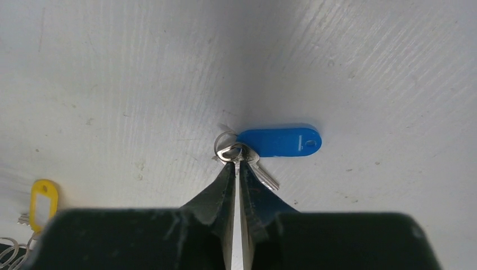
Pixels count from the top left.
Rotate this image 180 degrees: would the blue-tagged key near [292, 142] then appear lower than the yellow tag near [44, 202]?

yes

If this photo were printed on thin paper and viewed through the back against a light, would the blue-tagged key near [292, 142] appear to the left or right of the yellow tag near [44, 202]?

left

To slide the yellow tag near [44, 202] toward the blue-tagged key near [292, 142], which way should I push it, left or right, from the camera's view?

right

